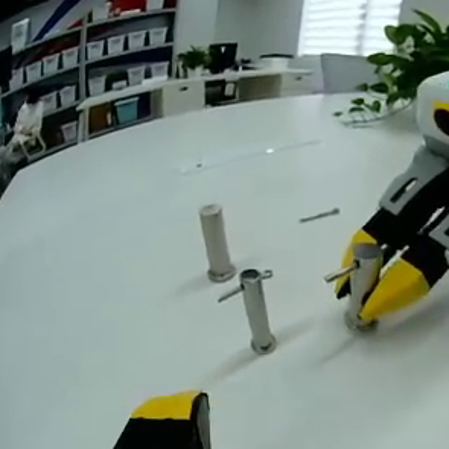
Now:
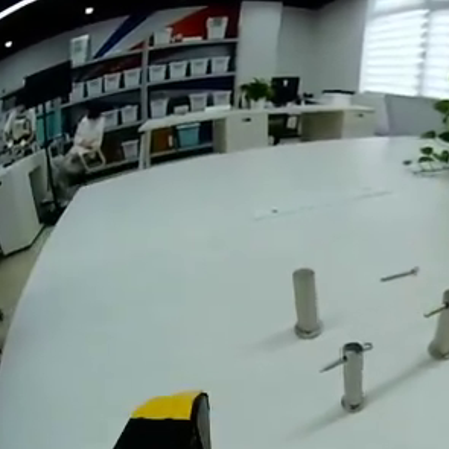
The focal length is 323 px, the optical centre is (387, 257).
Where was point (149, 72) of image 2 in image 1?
[87, 49]
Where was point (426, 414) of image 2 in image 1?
[342, 352]
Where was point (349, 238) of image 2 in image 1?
[271, 185]
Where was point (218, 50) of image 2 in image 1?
[156, 22]
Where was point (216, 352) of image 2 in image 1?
[133, 304]
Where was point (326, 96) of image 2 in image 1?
[264, 61]
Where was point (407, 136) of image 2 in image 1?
[342, 92]
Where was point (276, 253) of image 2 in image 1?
[196, 204]
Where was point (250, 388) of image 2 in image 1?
[163, 337]
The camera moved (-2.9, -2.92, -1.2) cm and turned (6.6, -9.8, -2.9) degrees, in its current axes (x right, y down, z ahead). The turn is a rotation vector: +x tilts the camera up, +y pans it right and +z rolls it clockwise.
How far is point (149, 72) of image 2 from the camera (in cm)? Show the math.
In image 1: (87, 49)
Lens distortion: too large to triangulate
Estimated depth ≈ 316.6 cm
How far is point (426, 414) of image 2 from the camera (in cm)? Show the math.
In image 1: (342, 352)
Lens distortion: too large to triangulate
Estimated depth ≈ 22.7 cm
